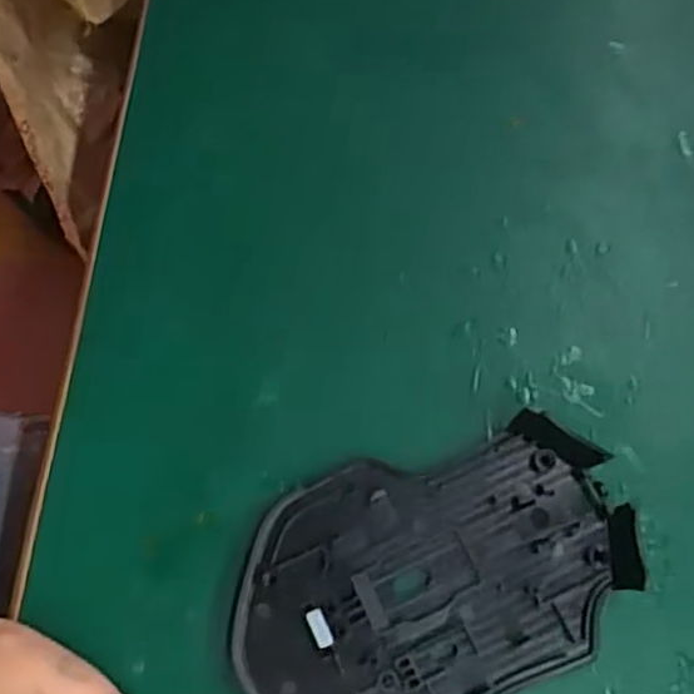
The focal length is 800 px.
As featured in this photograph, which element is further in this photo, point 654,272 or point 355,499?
point 654,272

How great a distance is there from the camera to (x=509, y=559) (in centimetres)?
23.8

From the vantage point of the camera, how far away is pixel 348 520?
0.237 m

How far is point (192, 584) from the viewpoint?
0.235 metres

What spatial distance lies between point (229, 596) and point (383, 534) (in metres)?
0.049

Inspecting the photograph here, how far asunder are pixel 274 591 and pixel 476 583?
2.30 inches

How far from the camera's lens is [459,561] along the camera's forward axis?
0.237 meters

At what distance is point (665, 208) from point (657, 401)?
0.064 m

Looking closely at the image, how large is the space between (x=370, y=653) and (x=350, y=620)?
10 millimetres

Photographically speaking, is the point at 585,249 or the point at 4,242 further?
the point at 4,242

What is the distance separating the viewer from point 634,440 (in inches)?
9.83

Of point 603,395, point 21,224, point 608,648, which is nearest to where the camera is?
point 608,648

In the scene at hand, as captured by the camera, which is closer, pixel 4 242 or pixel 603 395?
pixel 603 395

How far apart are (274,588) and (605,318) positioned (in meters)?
0.134

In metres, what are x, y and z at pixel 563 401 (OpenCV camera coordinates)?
(0.067, 0.017, 0.253)

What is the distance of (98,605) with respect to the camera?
233 mm

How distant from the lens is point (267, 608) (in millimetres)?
232

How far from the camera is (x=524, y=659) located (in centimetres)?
23.1

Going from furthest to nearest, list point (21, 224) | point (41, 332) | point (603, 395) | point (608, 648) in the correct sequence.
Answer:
point (41, 332), point (21, 224), point (603, 395), point (608, 648)

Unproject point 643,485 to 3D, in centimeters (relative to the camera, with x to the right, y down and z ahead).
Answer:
(8.8, 4.1, 24.4)

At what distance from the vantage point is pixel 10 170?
0.954 metres

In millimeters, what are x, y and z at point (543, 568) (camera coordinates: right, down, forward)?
(57, 64, 238)

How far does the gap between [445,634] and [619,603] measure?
51 mm
